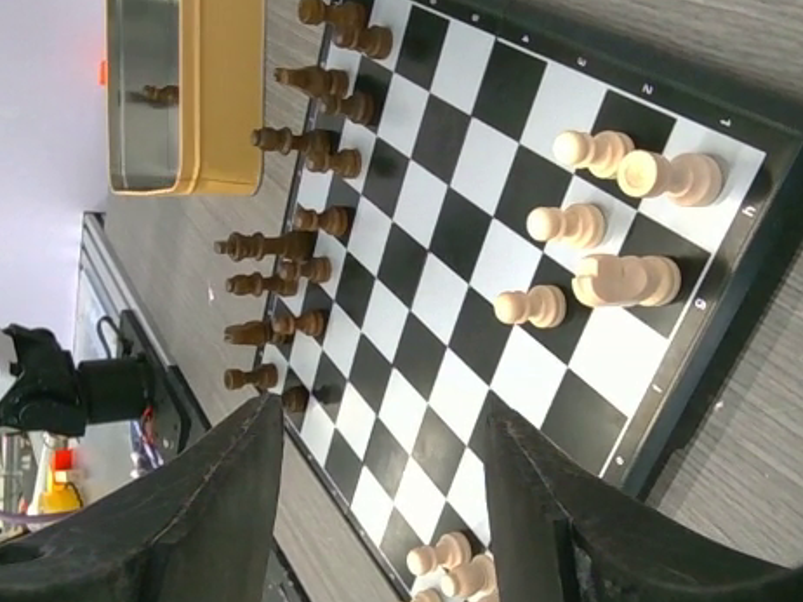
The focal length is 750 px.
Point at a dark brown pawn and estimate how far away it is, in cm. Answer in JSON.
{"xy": [336, 218], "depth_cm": 40.0}
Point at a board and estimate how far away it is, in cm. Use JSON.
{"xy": [499, 75], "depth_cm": 30.3}
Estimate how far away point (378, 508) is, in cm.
39.6
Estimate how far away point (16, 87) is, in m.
0.820
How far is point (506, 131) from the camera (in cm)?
30.1
